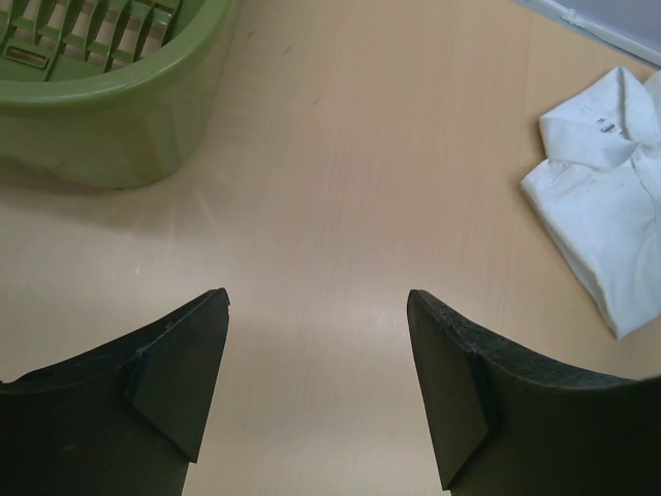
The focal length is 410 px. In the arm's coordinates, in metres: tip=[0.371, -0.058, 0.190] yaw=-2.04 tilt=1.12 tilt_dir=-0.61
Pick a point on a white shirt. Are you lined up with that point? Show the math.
White shirt: at (609, 197)
Spot straight below the gripper: (261, 320)
Offset right in the image ≈ 0.353 m
Offset up in the image ≈ 0.126 m
Image right, in the arm's axes = (cos(yaw), sin(yaw)) = (cos(-2.04), sin(-2.04)) = (-0.452, -0.892)
Image up, in the arm's axes = (-sin(yaw), cos(yaw)) = (0.892, -0.452)
Move = offset right × image right + offset up × image up = 0.353 × (-0.452, -0.892) + 0.126 × (0.892, -0.452) = (-0.047, -0.372) m
Goal = tip + move = (0.371, -0.058) + (-0.047, -0.372) = (0.324, -0.430) m
Distance to move = √((-0.047)² + (-0.372)²) = 0.375 m
Lined up (within 0.02 m)? 0.375 ≥ 0.02, so no
